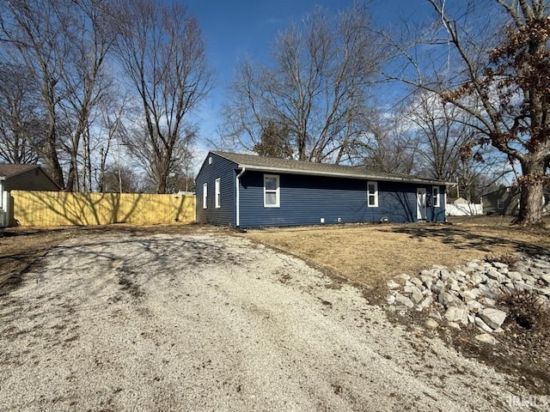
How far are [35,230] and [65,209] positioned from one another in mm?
4063

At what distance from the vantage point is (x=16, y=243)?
7793mm

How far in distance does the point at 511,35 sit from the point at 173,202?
17.1 metres

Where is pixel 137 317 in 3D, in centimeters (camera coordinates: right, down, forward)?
(-162, 131, 339)

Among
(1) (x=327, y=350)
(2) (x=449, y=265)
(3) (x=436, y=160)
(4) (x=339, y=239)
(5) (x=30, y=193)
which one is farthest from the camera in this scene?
(3) (x=436, y=160)

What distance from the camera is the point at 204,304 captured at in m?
3.85

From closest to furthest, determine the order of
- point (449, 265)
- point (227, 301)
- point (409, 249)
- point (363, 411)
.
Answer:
1. point (363, 411)
2. point (227, 301)
3. point (449, 265)
4. point (409, 249)

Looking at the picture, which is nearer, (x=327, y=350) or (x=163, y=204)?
(x=327, y=350)

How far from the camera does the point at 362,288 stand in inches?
182

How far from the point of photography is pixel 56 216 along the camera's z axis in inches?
611

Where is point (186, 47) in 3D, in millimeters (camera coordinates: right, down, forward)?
(-6541, -11774, 21344)

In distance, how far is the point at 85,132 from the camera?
25.8 m

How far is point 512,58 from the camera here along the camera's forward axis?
6172mm

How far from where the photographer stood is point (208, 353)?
8.93 feet

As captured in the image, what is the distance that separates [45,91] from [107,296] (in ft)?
63.9

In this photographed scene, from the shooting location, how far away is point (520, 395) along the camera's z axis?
241 centimetres

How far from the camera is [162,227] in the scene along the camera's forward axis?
13.3 metres

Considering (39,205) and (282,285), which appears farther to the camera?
(39,205)

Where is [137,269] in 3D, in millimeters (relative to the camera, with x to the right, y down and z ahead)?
(-2515, 1175, 5273)

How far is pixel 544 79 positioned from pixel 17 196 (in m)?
20.3

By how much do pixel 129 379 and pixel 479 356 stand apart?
337 cm

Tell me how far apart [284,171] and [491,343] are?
9206 millimetres

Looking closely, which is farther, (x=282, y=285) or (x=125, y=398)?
(x=282, y=285)
